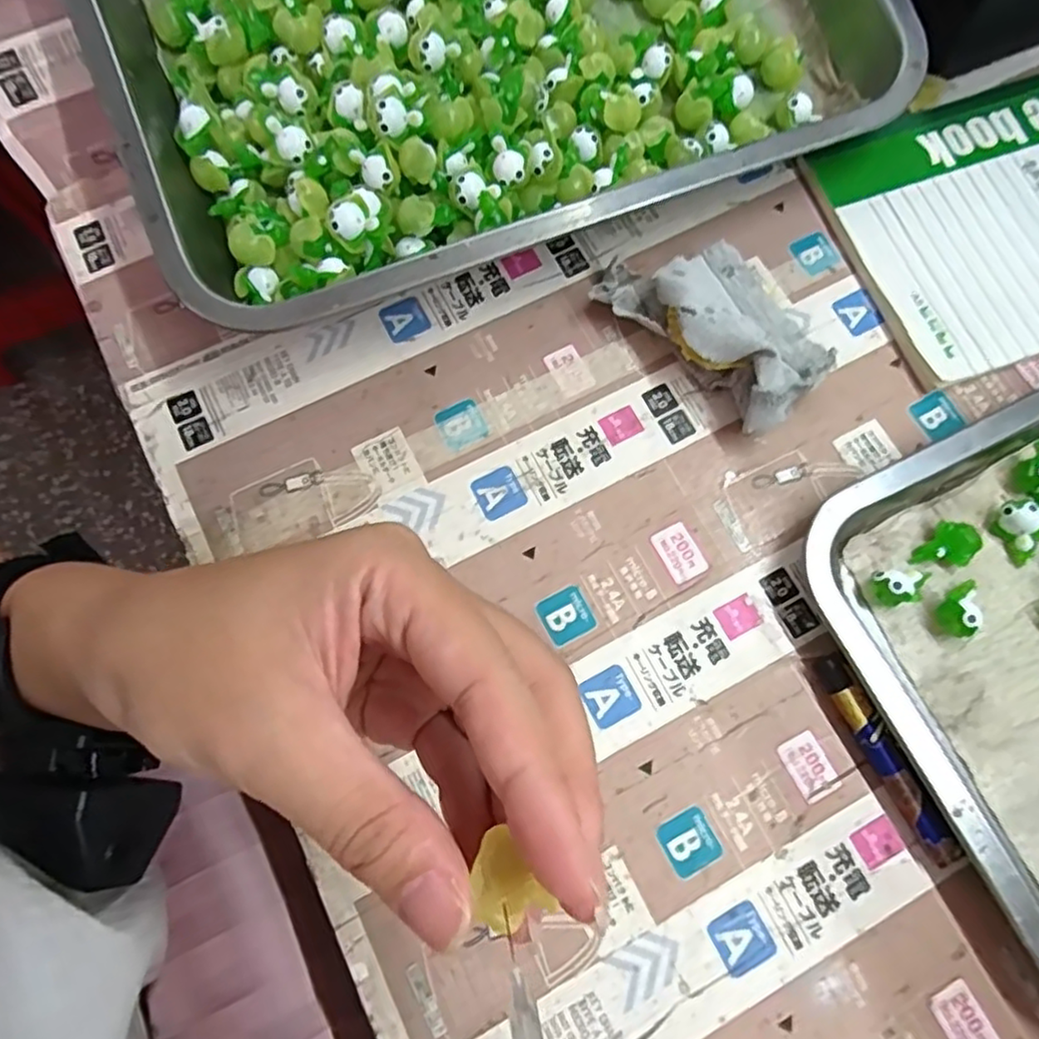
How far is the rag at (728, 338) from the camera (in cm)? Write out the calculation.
Edges: (609, 269), (782, 420)
Real size ≈ 10.1 cm
Apparent size = sqrt((782 - 609)^2 + (420 - 269)^2) = 230 px
Focal length ≈ 660 px
Depth = focal length * real size / apparent size = 660 * 10.1 / 230 = 29.0 cm
